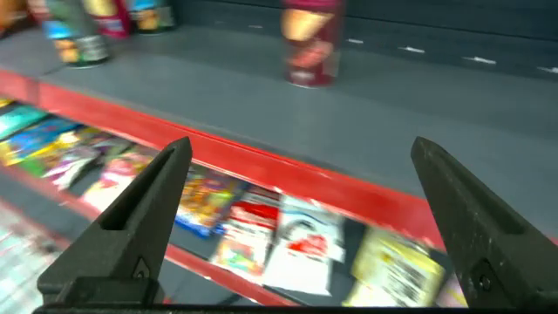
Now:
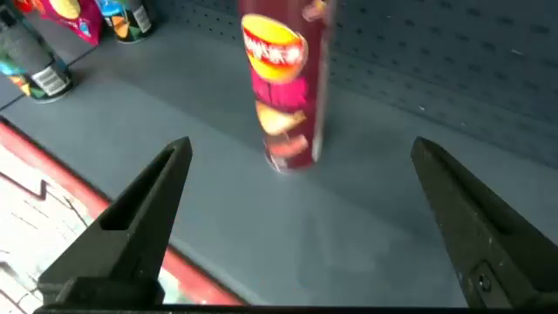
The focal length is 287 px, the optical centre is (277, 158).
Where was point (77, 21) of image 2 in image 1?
[112, 17]
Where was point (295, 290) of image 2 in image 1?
[337, 142]
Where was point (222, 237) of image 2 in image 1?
[269, 122]
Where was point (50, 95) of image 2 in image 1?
[94, 61]
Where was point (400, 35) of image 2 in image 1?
out of view
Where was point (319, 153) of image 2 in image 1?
[330, 75]
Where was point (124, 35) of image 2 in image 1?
[152, 27]
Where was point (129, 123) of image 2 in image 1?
[168, 74]
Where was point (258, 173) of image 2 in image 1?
[285, 90]
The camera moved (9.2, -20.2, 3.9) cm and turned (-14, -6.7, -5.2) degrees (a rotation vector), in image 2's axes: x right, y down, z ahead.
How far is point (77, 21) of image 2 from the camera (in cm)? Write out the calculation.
Same point in image 1: (112, 17)
Lens distortion: small
Without the rotation = (112, 17) rotated by (14, 6.7, 5.2) degrees = (148, -87)
Disparity in y = -87 - 21 = -108 px
Pixels from centre = -87 - 158 = -245 px
Depth = (focal length * move down - pixels from centre * move ahead) / disparity = (287 * (-20.2) - (-245) * 3.9) / (-108) = (-5797.4 - (-955.5)) / (-108) = -4841.9 / (-108) = 44.8 cm
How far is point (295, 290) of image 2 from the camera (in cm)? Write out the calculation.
Same point in image 1: (337, 142)
Lens distortion: small
Without the rotation = (337, 142) rotated by (14, 6.7, 5.2) degrees = (381, 75)
Disparity in y = 75 - 290 = -215 px
Pixels from centre = 75 - 158 = -83 px
Depth = (focal length * move down - pixels from centre * move ahead) / disparity = (287 * (-20.2) - (-83) * 3.9) / (-215) = (-5797.4 - (-323.7)) / (-215) = -5473.7 / (-215) = 25.5 cm
